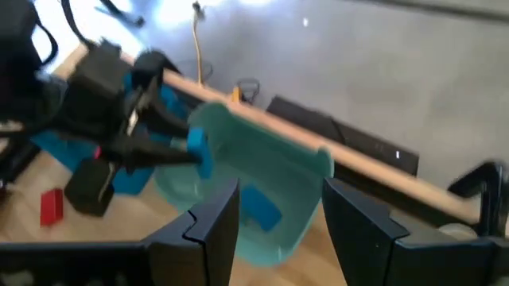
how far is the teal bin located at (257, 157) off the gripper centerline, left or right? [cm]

left by 1.3 centimeters

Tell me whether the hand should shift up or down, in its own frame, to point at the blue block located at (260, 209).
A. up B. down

B

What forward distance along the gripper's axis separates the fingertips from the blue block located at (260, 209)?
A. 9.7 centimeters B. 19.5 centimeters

B

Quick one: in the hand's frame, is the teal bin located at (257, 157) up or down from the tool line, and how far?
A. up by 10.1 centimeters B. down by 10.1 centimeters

B

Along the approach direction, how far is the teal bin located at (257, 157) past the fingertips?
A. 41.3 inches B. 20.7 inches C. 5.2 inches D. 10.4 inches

D

